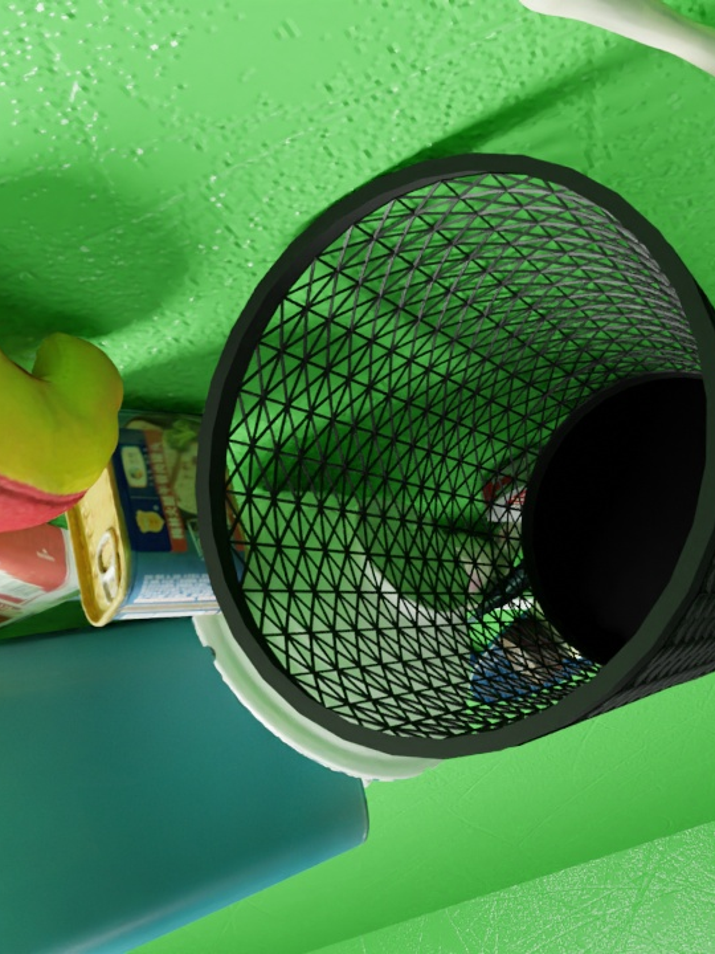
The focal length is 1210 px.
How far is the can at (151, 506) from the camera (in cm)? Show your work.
Endpoints: (141, 411), (141, 619)
Actual size ≈ 9.3 cm
Size in the image = 619 − 411 = 208 px
Depth = focal length × actual size ÷ size in the image = 1210 × 9.3 ÷ 208 = 54.1 cm
